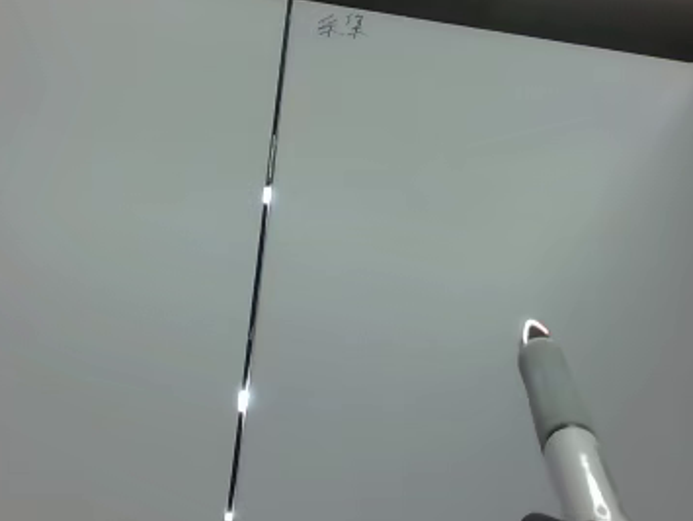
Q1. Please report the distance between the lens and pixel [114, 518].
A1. Maybe 32.2 inches.

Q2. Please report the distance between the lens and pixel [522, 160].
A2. Maybe 40.6 inches.

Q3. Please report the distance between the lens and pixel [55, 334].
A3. Maybe 34.3 inches.

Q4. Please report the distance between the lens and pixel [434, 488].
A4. Maybe 34.5 inches.

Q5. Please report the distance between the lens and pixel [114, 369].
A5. Maybe 34.2 inches.

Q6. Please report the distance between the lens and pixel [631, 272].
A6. Maybe 39.4 inches.

